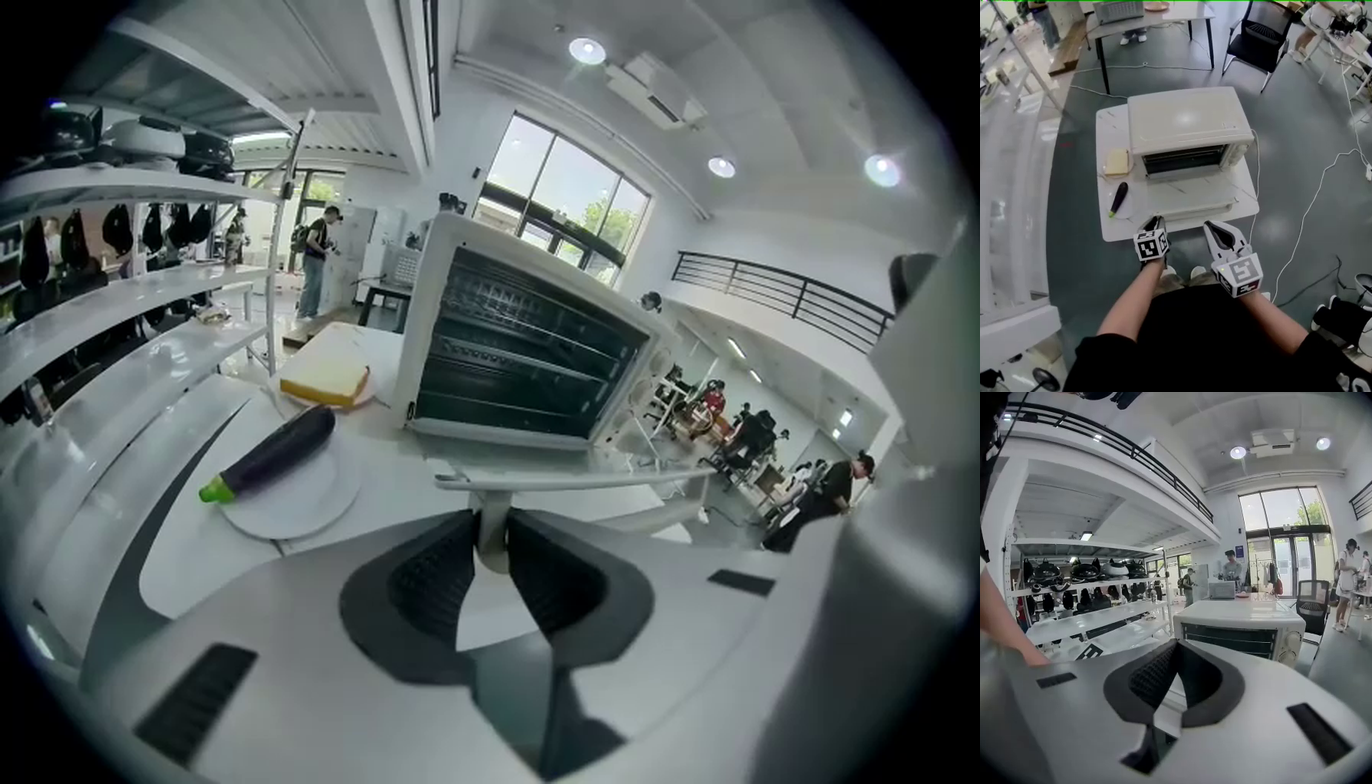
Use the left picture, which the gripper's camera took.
Of the white plate at (298, 508) and pixel (586, 504), the one nearer the lens is the white plate at (298, 508).
Of pixel (436, 499) and the interior racks at (529, 359), the one nearer the lens is pixel (436, 499).
Of pixel (664, 433) and pixel (445, 320), the one nearer the lens is pixel (445, 320).
Of pixel (548, 434) and pixel (372, 197), the one nearer the lens is pixel (548, 434).
Seen from the camera, pixel (443, 188) lies at a depth of 320 centimetres.
